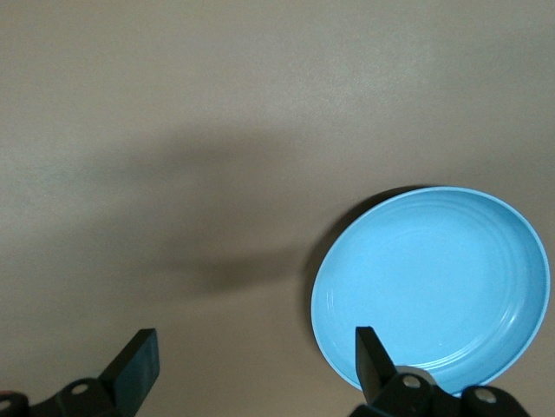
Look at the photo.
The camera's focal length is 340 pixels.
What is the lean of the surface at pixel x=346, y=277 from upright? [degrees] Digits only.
79
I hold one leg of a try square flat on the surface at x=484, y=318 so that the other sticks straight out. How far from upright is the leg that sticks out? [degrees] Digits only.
10
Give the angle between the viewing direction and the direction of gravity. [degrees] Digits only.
14
